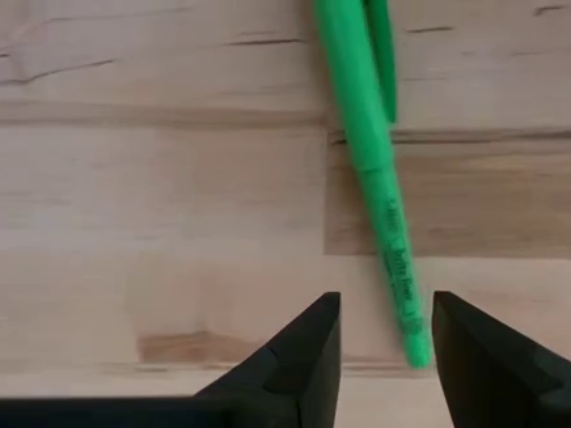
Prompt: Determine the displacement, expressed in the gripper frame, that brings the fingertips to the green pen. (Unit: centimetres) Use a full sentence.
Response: The end effector reaches the green pen with its fingertips after moving 0.9 centimetres left, 6.6 centimetres up and 1.3 centimetres forward.

